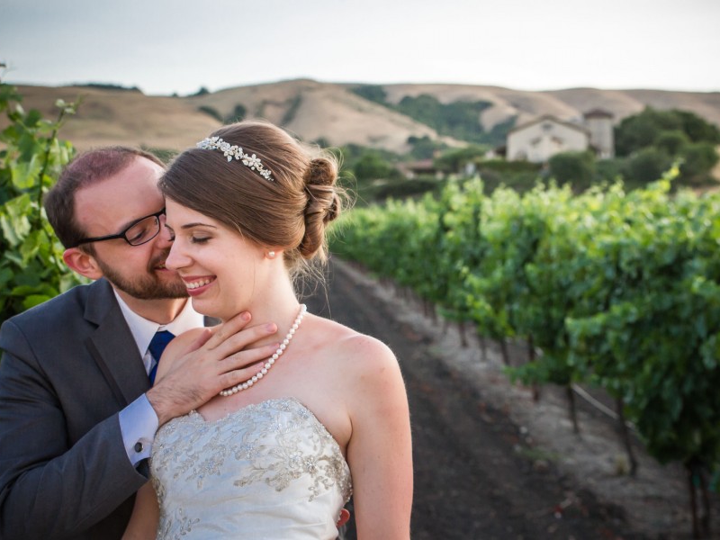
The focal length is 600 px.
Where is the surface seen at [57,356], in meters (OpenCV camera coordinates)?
(-0.97, 0.28, 1.92)

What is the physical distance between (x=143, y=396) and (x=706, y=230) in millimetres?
4509

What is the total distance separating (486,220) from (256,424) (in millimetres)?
8685

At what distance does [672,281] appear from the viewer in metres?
4.88

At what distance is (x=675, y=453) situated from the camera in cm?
496

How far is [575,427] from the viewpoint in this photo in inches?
284

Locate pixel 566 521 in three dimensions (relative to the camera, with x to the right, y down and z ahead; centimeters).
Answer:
(178, 217, 517)

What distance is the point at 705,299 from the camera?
4.21 m

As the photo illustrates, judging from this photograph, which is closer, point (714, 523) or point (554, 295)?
point (714, 523)

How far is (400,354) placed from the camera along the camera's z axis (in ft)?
37.8

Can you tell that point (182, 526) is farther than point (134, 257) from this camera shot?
No

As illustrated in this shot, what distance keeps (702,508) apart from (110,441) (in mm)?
5581

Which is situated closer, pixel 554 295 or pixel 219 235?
pixel 219 235

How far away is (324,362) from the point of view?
1768 mm

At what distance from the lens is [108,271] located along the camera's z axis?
2.16 metres

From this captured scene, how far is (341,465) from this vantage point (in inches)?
67.2

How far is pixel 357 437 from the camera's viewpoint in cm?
170

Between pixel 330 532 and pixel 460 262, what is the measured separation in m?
8.89

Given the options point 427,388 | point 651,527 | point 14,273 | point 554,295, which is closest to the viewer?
point 14,273

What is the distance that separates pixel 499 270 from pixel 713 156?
153ft

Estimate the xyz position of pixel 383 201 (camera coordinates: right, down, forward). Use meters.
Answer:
(2.25, -6.49, 56.62)

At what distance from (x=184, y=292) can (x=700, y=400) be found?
426 centimetres

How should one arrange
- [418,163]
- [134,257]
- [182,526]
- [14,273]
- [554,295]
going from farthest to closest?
[418,163], [554,295], [14,273], [134,257], [182,526]
